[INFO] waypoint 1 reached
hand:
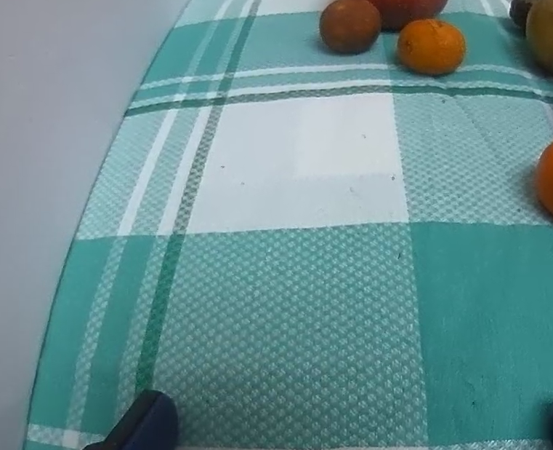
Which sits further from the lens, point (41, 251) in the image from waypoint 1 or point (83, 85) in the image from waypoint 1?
point (83, 85) in the image from waypoint 1
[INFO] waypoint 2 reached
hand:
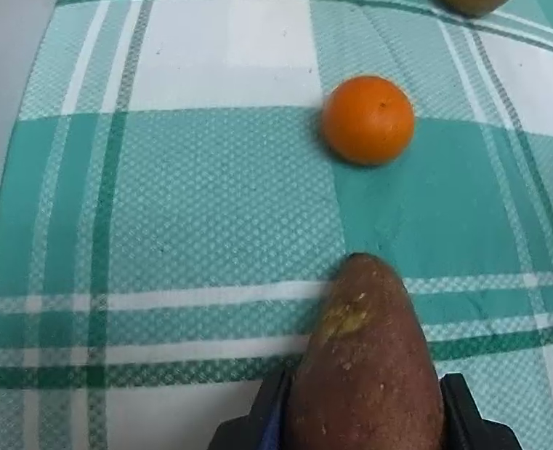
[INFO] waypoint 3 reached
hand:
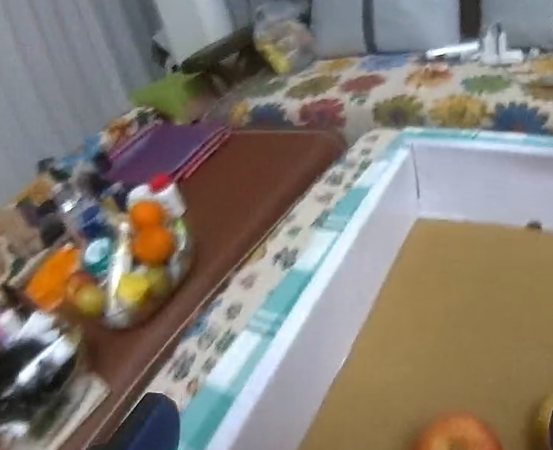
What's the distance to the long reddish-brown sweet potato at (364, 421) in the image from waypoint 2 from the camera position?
3.4 inches
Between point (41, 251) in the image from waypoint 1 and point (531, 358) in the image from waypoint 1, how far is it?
6.2 inches
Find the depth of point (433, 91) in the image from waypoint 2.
7.3 inches
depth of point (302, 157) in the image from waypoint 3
36.7 inches
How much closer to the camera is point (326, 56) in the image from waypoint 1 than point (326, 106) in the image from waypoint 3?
36.5 inches
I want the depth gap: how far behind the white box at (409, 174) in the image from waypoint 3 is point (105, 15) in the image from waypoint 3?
85.2 inches
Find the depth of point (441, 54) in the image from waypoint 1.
7.2 inches
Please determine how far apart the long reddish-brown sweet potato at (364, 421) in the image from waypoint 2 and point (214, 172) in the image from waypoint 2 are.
3.8 inches
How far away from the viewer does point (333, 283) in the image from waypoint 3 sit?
14.4 inches
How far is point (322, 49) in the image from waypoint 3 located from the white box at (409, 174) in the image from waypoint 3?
45.0 inches
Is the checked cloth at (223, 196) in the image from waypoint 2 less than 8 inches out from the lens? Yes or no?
yes
